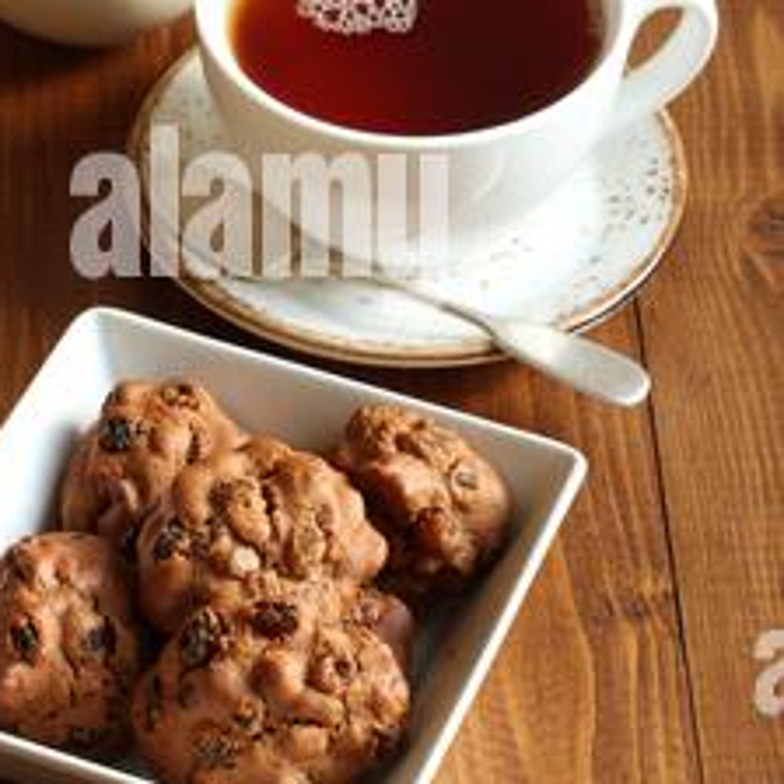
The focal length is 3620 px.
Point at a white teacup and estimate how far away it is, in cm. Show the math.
Location: (477, 152)
Opposite edges: (197, 15), (698, 71)
Span in the image = sqrt((698 - 197)^2 + (71 - 15)^2) = 504 px
True span: about 13.4 cm
Depth = focal length * true span / span in the image = 3620 * 13.4 / 504 = 96.2 cm
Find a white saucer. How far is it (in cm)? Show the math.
Location: (502, 281)
Opposite edges: (145, 197), (670, 239)
Span in the image = sqrt((670 - 145)^2 + (239 - 197)^2) = 527 px
True span: about 14.1 cm
Depth = focal length * true span / span in the image = 3620 * 14.1 / 527 = 96.9 cm
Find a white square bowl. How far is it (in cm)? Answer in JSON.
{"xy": [26, 505], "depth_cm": 89.8}
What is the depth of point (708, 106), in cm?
102.5
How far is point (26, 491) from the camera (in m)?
0.898
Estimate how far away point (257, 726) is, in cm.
82.7
